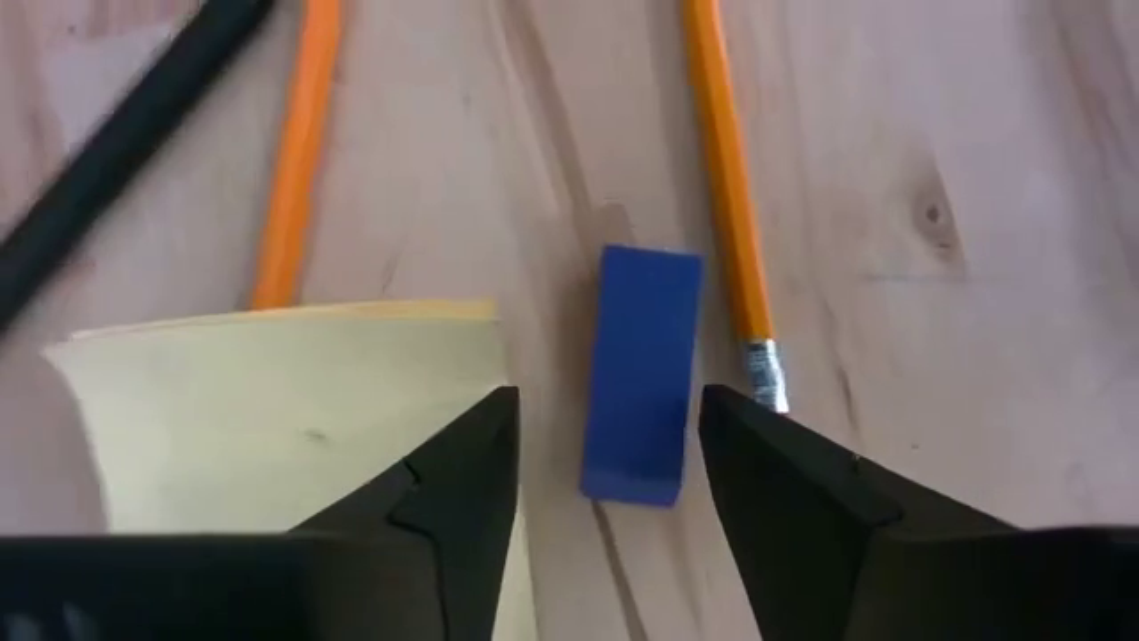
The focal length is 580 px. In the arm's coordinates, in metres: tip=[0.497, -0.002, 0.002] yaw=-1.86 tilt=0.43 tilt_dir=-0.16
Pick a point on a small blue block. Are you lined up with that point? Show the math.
Small blue block: at (643, 373)
Going straight down, the gripper lands at: (623, 418)
Error right in the image ≈ 0.004 m
Error up in the image ≈ 0.008 m
Image right, in the arm's axes = (cos(yaw), sin(yaw)) = (cos(-1.86), sin(-1.86)) = (-0.285, -0.958)
Image up, in the arm's axes = (-sin(yaw), cos(yaw)) = (0.958, -0.285)
Move = error right · image right + error up · image up = 0.004 · (-0.285, -0.958) + 0.008 · (0.958, -0.285) = (0.007, -0.006) m
New position = tip + move = (0.497, -0.002) + (0.007, -0.006) = (0.504, -0.008) m
Distance to move = √(0.007² + (-0.006)²) = 0.009 m
Lined up (within 0.02 m)? 0.009 < 0.02, so yes
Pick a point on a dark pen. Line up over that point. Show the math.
Dark pen: at (123, 145)
Going straight down, the gripper lands at: (623, 418)
Error right in the image ≈ -0.100 m
Error up in the image ≈ 0.054 m
Image right, in the arm's axes = (cos(yaw), sin(yaw)) = (cos(-1.86), sin(-1.86)) = (-0.285, -0.958)
Image up, in the arm's axes = (-sin(yaw), cos(yaw)) = (0.958, -0.285)
Move = error right · image right + error up · image up = -0.100 · (-0.285, -0.958) + 0.054 · (0.958, -0.285) = (0.080, 0.080) m
New position = tip + move = (0.497, -0.002) + (0.080, 0.080) = (0.577, 0.078) m
Distance to move = √(0.080² + 0.080²) = 0.113 m
Lined up already (within 0.02 m)? 0.113 ≥ 0.02, so no
